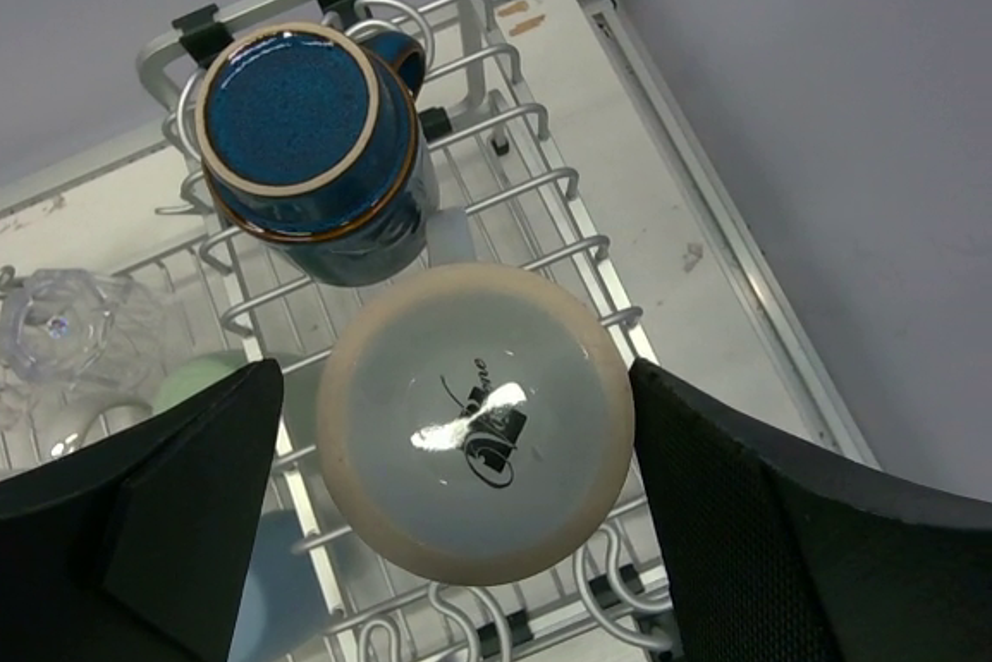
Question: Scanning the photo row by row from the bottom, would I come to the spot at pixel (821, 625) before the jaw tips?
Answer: yes

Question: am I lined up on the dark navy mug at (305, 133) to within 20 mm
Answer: no

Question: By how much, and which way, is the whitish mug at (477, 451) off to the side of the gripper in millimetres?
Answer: right: 6

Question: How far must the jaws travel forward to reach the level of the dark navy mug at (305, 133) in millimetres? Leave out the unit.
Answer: 61

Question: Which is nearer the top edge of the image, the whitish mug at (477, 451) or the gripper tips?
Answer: the gripper tips

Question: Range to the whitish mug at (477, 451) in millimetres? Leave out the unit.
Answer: 143

